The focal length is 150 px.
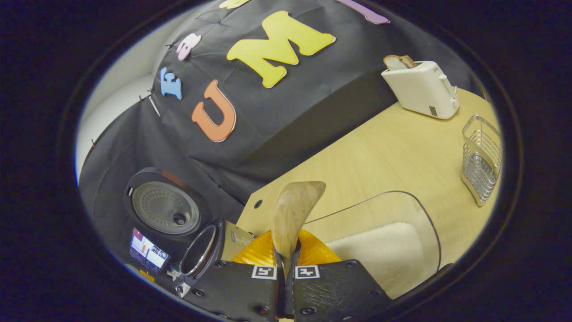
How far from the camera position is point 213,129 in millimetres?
701

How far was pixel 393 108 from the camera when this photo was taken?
14.97 inches

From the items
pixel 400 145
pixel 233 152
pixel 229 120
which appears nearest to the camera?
pixel 400 145

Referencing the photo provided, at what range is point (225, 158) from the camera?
2.690ft

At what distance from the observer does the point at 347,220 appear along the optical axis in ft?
0.868

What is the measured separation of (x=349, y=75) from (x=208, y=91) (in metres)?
0.632

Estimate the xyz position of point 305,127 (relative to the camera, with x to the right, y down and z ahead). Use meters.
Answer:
(0.087, -0.219, 0.572)

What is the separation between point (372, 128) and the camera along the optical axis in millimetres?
419

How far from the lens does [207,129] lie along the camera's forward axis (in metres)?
0.707

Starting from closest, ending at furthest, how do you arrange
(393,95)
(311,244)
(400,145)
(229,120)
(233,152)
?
(311,244) → (400,145) → (393,95) → (229,120) → (233,152)

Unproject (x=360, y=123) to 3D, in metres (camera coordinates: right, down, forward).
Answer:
(0.302, -0.229, 0.496)

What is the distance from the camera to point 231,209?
103.1cm

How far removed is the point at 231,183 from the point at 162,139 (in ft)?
2.115

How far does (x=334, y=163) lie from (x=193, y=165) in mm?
914

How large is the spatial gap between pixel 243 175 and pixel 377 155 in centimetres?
74.7

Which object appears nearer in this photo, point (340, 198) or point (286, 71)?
point (340, 198)

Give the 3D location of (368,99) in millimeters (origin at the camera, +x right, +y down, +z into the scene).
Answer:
(312, -314, 409)

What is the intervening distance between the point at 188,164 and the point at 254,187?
516 millimetres

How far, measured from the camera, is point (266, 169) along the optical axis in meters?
0.804

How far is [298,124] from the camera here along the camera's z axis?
571 mm

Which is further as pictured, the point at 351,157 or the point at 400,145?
the point at 351,157

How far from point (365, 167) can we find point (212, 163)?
871 millimetres

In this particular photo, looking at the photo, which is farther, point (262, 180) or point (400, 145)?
point (262, 180)
